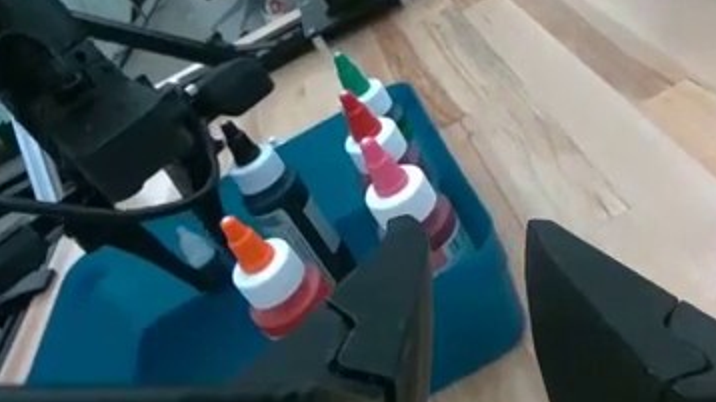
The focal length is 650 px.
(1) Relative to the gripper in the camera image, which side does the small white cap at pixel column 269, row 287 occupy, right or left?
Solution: Left.
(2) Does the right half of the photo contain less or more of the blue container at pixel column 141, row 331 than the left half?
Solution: Less.
